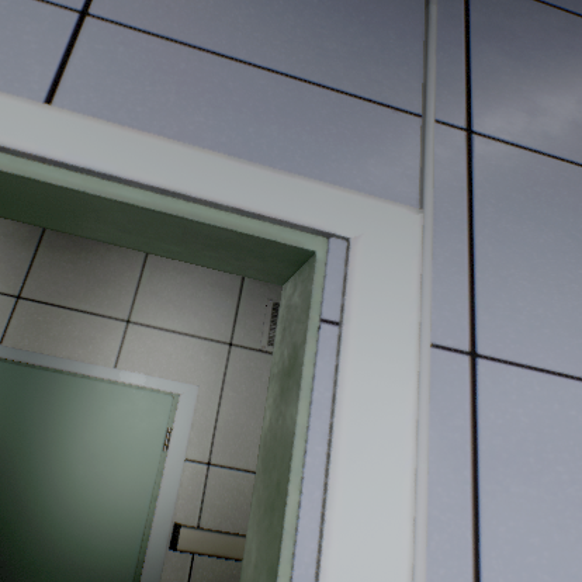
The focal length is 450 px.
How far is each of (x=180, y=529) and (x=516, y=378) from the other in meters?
3.26

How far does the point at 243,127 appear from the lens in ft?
2.73

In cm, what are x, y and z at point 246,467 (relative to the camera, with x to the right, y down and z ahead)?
(-38, 145, 371)

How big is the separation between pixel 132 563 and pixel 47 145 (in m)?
3.48

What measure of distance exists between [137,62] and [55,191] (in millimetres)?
294

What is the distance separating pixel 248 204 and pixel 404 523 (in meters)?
0.55

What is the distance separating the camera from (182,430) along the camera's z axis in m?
3.60

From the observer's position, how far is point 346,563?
0.65m

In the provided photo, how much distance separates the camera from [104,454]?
3365 millimetres

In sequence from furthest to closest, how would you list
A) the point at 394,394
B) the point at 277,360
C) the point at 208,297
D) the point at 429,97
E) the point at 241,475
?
the point at 208,297 > the point at 241,475 > the point at 429,97 > the point at 277,360 > the point at 394,394

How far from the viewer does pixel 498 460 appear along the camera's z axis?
792mm

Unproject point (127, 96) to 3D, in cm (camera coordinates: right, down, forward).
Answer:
(-30, -35, 77)

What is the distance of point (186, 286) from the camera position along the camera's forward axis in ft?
13.1

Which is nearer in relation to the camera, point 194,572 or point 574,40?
point 574,40

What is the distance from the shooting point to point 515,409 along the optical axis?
2.73ft

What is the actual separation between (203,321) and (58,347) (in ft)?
4.03

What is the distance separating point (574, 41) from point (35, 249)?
3806 millimetres

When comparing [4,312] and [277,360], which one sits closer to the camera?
[277,360]

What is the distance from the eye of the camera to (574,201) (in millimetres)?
1042

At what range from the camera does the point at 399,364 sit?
2.53 feet

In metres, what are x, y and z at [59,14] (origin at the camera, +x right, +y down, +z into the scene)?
(-0.43, -0.51, 0.78)

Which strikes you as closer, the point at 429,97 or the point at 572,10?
the point at 429,97

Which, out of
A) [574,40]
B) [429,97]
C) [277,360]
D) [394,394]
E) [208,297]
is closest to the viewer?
[394,394]
